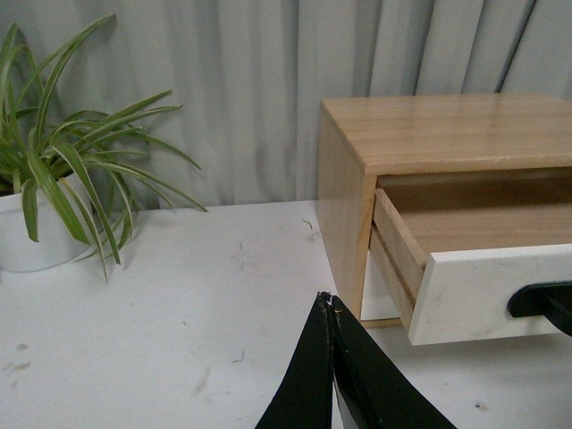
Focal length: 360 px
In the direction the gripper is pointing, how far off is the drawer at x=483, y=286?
0.096 m
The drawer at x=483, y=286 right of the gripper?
Yep
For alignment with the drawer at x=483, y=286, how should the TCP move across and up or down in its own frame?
Right 0.116 m / down 0.079 m
